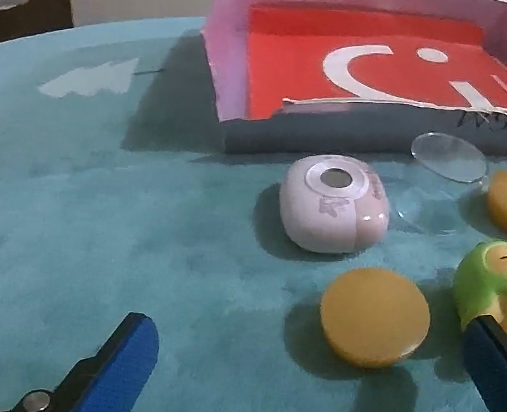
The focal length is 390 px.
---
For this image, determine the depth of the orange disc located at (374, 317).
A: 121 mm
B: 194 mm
A: 121 mm
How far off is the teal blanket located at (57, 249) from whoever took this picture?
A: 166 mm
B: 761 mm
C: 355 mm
A: 166 mm
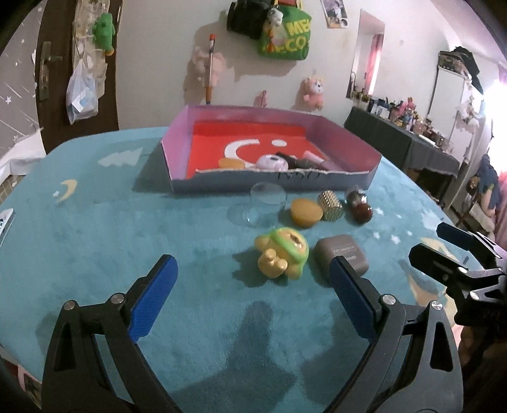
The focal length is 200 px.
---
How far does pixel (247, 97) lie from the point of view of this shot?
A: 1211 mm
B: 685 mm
A: 1211 mm
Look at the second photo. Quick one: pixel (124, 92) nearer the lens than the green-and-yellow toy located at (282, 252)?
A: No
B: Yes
A: No
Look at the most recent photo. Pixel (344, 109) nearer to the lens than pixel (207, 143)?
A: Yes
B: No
B: No
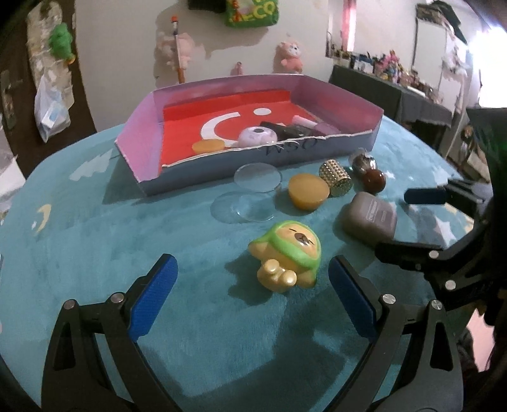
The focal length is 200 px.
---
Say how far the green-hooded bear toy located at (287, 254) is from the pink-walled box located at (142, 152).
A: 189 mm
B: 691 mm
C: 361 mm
A: 189 mm
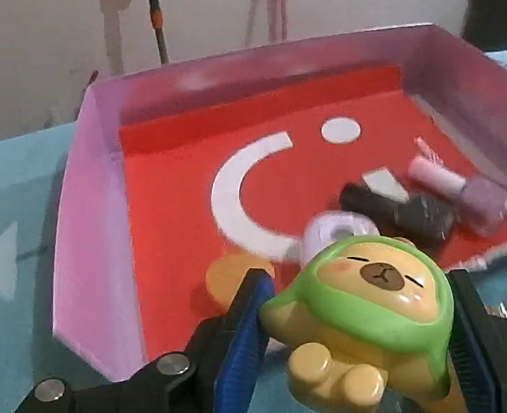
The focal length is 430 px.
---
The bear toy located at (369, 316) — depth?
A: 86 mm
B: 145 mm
A: 86 mm
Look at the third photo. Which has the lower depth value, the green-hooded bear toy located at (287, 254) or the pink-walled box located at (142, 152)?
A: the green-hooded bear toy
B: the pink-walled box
A: the green-hooded bear toy
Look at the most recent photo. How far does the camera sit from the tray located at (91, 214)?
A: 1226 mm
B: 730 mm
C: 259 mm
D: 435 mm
C: 259 mm
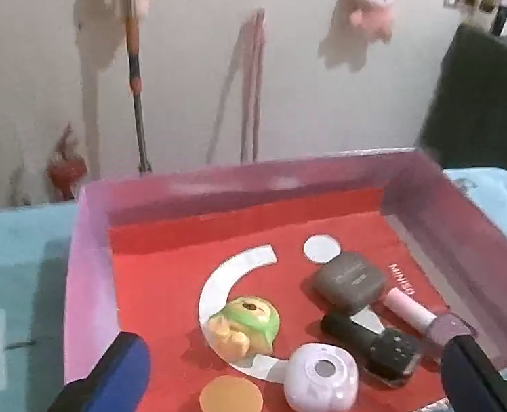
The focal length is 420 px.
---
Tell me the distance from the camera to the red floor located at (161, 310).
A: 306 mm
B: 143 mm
A: 306 mm
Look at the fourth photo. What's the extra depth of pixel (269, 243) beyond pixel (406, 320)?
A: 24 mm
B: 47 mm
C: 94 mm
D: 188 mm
D: 188 mm
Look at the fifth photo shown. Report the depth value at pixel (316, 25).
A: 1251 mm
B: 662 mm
A: 1251 mm
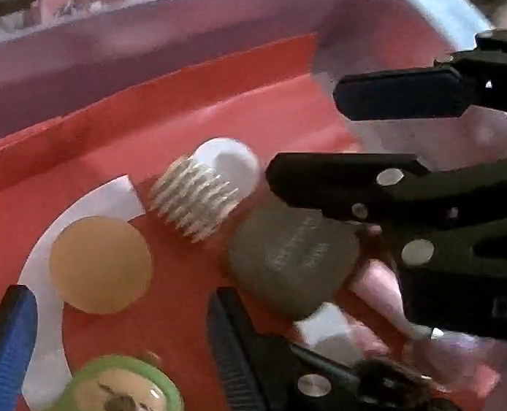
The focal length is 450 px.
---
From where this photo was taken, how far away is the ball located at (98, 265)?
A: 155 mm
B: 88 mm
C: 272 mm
A: 155 mm
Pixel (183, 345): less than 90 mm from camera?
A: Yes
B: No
B: No
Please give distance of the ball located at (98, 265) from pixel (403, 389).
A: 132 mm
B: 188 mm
A: 132 mm
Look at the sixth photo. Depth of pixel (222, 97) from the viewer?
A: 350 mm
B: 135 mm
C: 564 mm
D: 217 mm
D: 217 mm
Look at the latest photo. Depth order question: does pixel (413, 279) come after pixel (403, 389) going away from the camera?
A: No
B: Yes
A: No
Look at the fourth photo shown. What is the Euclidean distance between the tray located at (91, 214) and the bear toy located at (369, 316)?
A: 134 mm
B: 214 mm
B: 214 mm
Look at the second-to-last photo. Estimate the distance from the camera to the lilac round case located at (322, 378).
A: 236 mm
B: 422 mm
A: 236 mm
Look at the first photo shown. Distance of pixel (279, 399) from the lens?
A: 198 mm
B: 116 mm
B: 116 mm
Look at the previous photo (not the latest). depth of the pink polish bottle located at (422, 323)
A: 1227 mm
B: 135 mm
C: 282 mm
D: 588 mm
C: 282 mm
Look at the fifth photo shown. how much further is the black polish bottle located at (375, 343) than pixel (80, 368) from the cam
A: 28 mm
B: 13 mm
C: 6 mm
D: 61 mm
D: 61 mm
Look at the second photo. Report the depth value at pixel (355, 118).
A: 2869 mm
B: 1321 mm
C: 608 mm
B: 1321 mm
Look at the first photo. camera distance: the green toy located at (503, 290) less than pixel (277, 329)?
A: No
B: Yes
B: Yes
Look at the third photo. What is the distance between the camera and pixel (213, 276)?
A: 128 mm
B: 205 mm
A: 128 mm
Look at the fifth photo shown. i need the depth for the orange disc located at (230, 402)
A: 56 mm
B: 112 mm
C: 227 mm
C: 227 mm
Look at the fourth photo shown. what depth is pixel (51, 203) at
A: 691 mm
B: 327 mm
B: 327 mm
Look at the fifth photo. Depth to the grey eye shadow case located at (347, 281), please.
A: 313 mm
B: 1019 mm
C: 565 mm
A: 313 mm
